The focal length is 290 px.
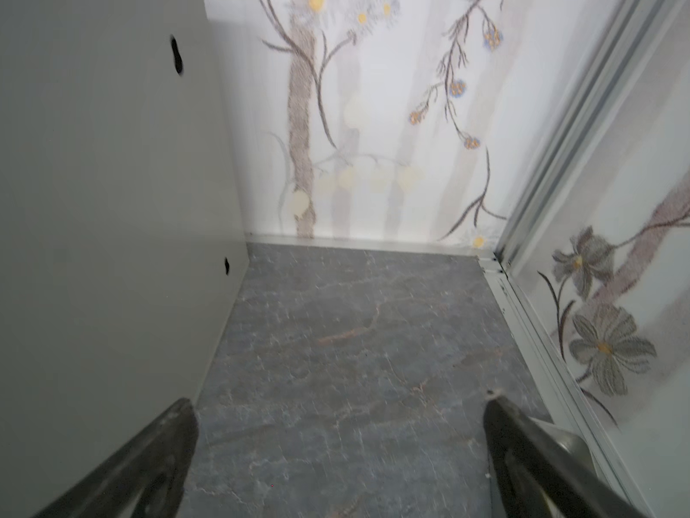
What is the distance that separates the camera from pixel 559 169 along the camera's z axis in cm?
44.0

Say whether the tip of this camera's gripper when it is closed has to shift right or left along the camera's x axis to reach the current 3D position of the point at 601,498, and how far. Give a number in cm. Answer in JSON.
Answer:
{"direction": "right", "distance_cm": 5.6}

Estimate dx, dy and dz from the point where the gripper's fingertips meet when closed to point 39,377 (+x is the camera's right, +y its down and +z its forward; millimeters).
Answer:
(-144, 6, 43)

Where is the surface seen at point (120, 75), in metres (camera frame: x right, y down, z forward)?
(-0.133, -0.102, 0.167)

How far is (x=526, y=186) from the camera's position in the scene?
0.51 metres

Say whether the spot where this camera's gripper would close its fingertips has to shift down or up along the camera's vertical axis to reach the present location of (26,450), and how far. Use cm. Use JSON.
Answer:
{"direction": "down", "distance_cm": 3.6}

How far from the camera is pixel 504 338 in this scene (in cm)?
41.2

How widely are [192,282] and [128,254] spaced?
9.8cm

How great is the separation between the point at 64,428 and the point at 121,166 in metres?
0.14

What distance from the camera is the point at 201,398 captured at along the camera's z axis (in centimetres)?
32.2

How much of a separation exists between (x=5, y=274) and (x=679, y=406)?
20.79 inches

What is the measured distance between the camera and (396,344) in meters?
0.39

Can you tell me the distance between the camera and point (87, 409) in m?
0.17

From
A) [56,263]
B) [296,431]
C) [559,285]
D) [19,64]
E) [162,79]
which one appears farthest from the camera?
[559,285]

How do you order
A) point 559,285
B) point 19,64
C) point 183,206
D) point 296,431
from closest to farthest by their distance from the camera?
point 19,64 < point 183,206 < point 296,431 < point 559,285

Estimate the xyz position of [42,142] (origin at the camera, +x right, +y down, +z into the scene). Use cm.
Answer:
(-13.6, -4.9, 12.7)

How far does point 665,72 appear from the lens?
320mm

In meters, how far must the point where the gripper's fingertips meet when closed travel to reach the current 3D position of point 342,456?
0.24

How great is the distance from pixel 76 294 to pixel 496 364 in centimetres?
42.0

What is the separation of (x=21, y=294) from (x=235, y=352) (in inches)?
10.01

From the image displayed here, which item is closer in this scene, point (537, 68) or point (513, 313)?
point (537, 68)

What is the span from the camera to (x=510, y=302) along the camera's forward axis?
48.7 centimetres

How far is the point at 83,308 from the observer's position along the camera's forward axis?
6.28 inches

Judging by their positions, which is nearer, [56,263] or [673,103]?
[56,263]

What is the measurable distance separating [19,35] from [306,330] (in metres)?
0.34

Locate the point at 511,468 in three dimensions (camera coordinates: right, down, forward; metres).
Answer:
(0.047, 0.056, 0.086)

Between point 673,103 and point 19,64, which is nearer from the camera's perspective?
point 19,64
